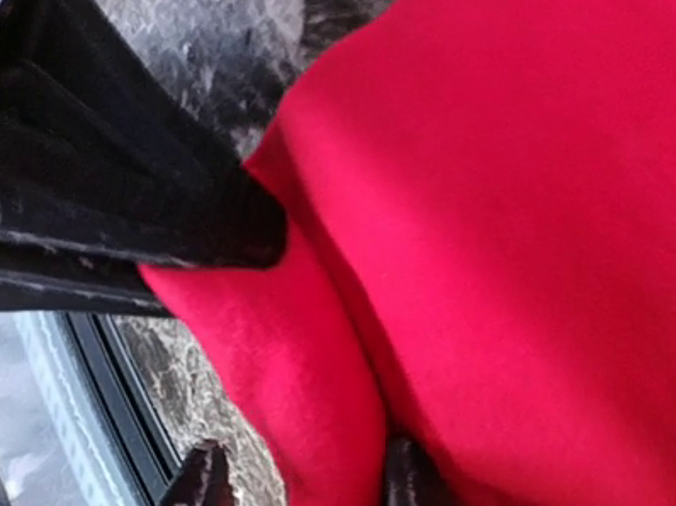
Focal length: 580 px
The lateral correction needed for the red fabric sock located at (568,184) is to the right.
